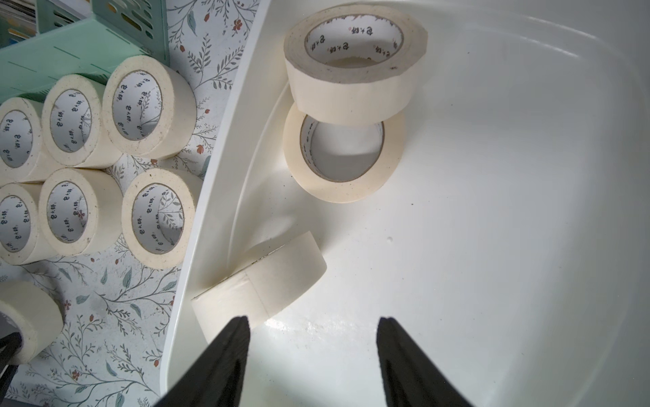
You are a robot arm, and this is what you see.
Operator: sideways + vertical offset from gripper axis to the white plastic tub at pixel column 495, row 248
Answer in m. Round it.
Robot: 0.17 right and 0.05 down
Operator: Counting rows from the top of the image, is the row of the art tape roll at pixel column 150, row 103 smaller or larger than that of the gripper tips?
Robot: smaller
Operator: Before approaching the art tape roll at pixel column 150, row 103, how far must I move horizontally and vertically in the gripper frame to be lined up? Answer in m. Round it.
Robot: 0.24 left and 0.06 up
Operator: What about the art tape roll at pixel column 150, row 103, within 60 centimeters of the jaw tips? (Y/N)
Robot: Y
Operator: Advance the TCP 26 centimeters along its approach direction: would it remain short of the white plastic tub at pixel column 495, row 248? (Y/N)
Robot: N
